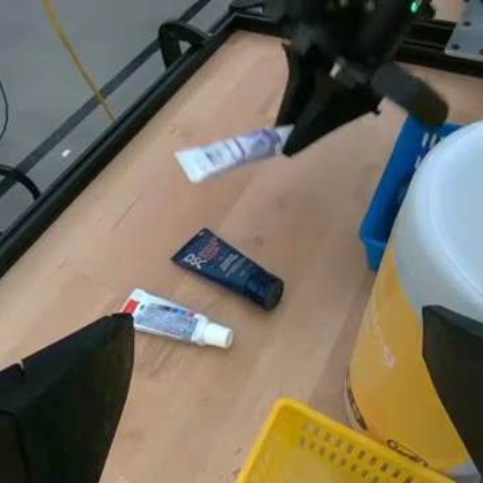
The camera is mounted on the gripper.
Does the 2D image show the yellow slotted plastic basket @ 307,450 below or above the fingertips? Below
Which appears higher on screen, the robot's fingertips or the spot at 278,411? The robot's fingertips
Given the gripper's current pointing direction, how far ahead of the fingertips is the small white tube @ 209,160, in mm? 242 millimetres
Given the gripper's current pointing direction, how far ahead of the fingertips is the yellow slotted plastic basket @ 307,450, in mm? 129 millimetres
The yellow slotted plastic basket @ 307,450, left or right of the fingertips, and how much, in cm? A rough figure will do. Right 4 centimetres
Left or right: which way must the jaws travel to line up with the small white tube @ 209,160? Left
